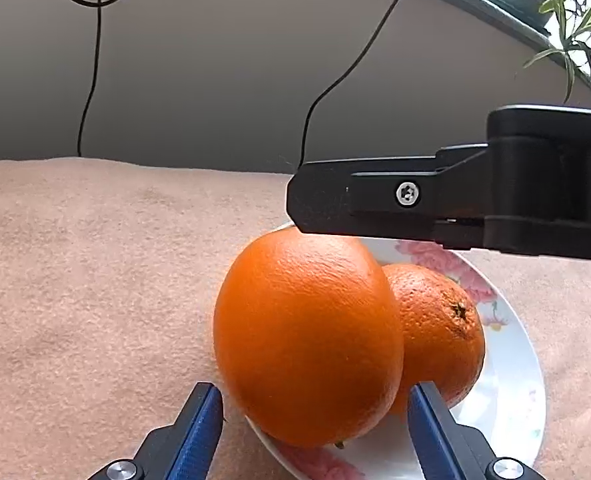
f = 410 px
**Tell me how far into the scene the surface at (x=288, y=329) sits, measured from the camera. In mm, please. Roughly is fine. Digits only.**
115

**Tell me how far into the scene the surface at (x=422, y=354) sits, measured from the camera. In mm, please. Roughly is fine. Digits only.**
155

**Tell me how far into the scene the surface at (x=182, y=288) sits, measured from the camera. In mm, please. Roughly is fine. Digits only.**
208

